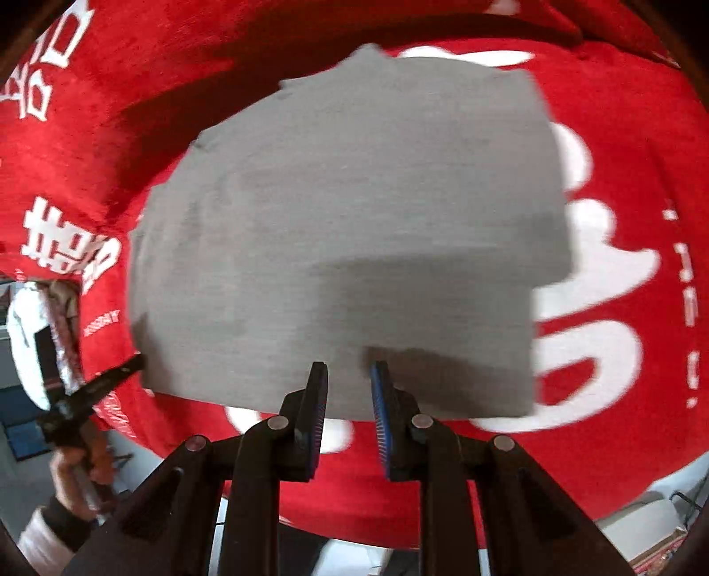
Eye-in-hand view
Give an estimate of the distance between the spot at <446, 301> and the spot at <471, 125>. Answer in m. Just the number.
0.121

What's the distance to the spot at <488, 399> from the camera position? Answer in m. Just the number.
0.142

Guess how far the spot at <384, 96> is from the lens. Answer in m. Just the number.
0.160

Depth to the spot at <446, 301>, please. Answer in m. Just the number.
0.151

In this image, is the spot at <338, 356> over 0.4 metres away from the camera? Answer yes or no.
no

